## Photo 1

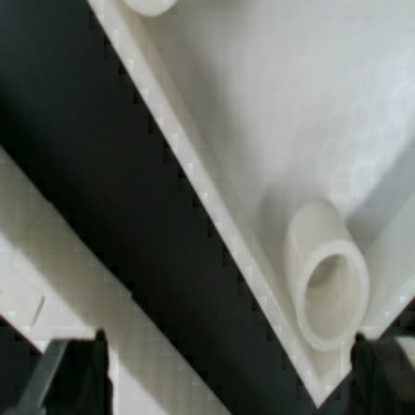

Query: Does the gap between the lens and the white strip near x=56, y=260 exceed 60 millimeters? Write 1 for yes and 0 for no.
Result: 1
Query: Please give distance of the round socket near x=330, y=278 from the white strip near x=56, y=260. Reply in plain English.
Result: Roughly 137 millimeters in a straight line.
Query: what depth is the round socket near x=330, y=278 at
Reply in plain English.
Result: That's 156 millimeters.
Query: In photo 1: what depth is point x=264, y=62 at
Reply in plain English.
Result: About 135 millimeters.
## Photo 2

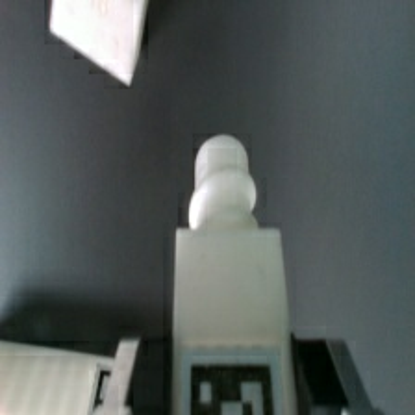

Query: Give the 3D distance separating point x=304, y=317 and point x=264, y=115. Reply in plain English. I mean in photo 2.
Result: That's roughly 85 millimeters.
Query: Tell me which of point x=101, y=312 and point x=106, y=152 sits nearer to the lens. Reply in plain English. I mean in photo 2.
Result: Point x=106, y=152, by the look of it.
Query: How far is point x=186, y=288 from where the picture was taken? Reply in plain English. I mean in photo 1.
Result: It's 161 millimeters away.
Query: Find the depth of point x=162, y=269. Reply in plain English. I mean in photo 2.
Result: Around 176 millimeters.
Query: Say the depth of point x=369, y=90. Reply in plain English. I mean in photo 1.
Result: 139 millimeters.
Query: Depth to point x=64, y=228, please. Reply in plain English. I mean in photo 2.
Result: Point x=64, y=228 sits about 164 millimeters away.
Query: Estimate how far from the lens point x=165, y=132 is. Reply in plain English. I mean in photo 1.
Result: Looks like 114 millimeters.
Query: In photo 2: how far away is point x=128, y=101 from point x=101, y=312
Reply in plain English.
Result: Around 78 millimeters, point to point.
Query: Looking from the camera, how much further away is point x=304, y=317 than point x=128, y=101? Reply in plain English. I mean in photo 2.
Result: Point x=304, y=317 is farther by 45 millimeters.
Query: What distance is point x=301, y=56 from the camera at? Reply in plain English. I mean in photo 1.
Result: Depth: 135 millimeters.
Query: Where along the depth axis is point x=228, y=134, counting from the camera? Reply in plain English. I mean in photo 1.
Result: Roughly 142 millimeters.
